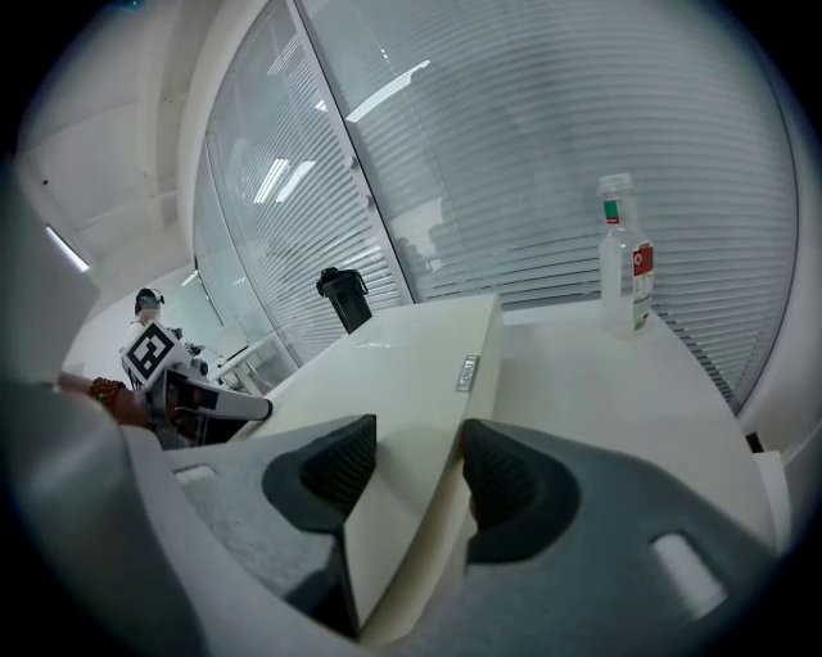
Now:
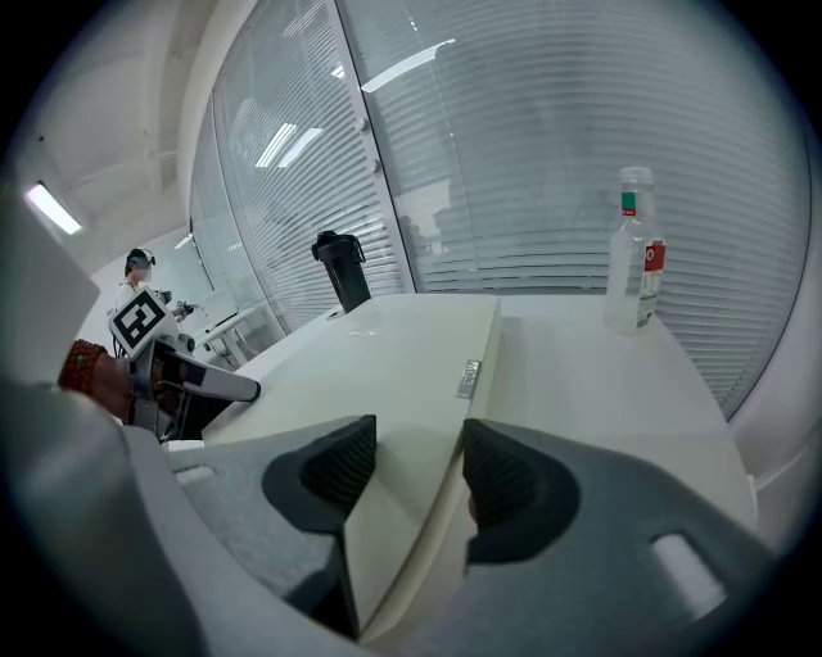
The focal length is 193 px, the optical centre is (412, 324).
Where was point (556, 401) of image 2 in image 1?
[561, 405]
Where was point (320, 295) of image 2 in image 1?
[327, 325]
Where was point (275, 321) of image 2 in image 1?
[285, 351]
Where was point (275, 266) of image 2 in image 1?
[281, 299]
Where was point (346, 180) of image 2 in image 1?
[339, 209]
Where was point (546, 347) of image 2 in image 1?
[548, 352]
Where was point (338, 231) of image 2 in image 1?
[338, 260]
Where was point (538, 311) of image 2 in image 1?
[539, 316]
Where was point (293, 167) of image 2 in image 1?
[289, 200]
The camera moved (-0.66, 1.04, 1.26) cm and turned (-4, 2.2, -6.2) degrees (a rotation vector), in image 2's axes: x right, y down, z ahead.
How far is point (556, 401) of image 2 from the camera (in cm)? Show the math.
In image 1: (561, 405)
Lens distortion: too large to triangulate
Depth by eye: about 15.9 cm
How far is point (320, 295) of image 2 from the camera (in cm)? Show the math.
In image 1: (327, 325)
Lens distortion: small
With the camera's turn undone = (327, 325) rotated by (4, -2.2, 6.2) degrees = (319, 302)
Parallax in y = 302 - 295 = 7 px, too small to triangulate
Depth by eye: about 76.8 cm
